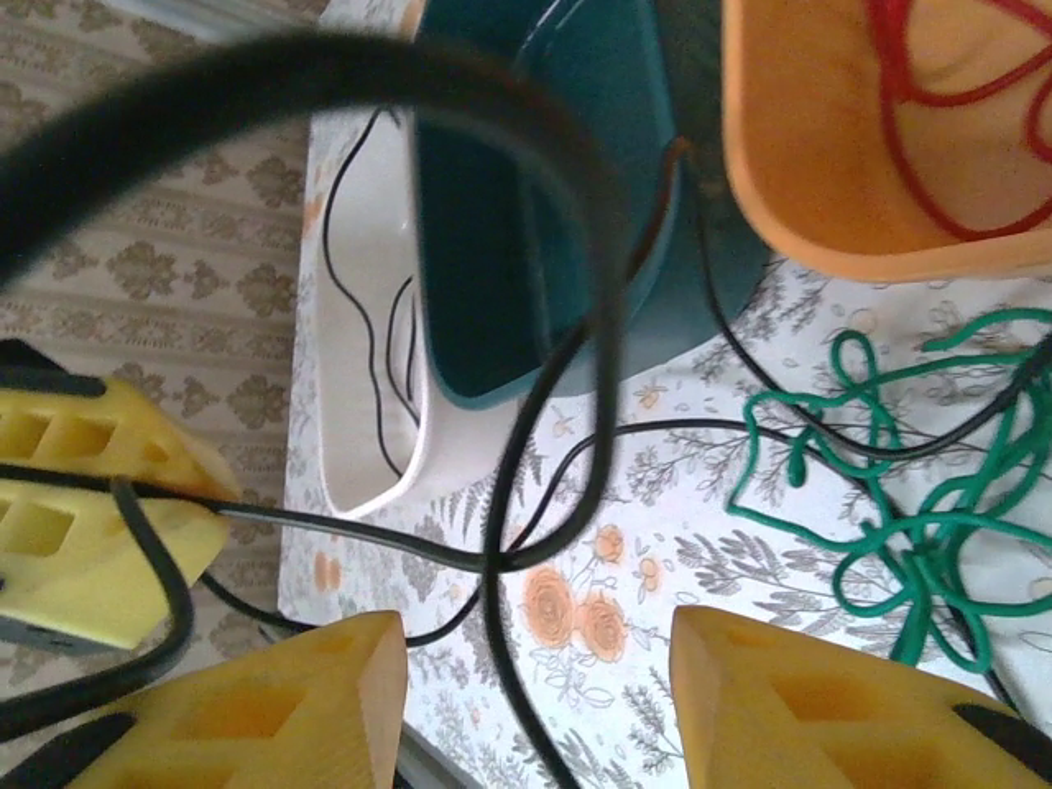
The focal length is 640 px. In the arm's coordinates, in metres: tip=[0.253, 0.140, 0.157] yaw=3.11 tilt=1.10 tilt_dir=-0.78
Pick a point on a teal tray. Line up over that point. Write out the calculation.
Teal tray: at (526, 198)
Where the gripper would land: (957, 581)
Error right in the picture ≈ -0.187 m
Error up in the picture ≈ 0.197 m
Picture right, in the arm's axes = (cos(yaw), sin(yaw)) = (cos(3.11), sin(3.11)) = (-1.000, 0.032)
Picture up, in the arm's axes = (-sin(yaw), cos(yaw)) = (-0.032, -1.000)
Move = error right * picture right + error up * picture up = -0.187 * (-1.000, 0.032) + 0.197 * (-0.032, -1.000) = (0.181, -0.203) m
Target = tip + move = (0.253, 0.140) + (0.181, -0.203) = (0.434, -0.063) m
Length of the move = sqrt(0.181^2 + (-0.203)^2) = 0.272 m
Lined up before the move (within 0.02 m)? 0.272 >= 0.02, so no
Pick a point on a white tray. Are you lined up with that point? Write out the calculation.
White tray: at (349, 395)
Where the gripper would land: (957, 581)
Error right in the picture ≈ -0.357 m
Error up in the picture ≈ 0.112 m
Picture right, in the arm's axes = (cos(yaw), sin(yaw)) = (cos(3.11), sin(3.11)) = (-1.000, 0.032)
Picture up, in the arm's axes = (-sin(yaw), cos(yaw)) = (-0.032, -1.000)
Move = error right * picture right + error up * picture up = -0.357 * (-1.000, 0.032) + 0.112 * (-0.032, -1.000) = (0.353, -0.123) m
Target = tip + move = (0.253, 0.140) + (0.353, -0.123) = (0.606, 0.017) m
Length of the move = sqrt(0.353^2 + (-0.123)^2) = 0.374 m
Lined up (within 0.02 m)? 0.374 >= 0.02, so no
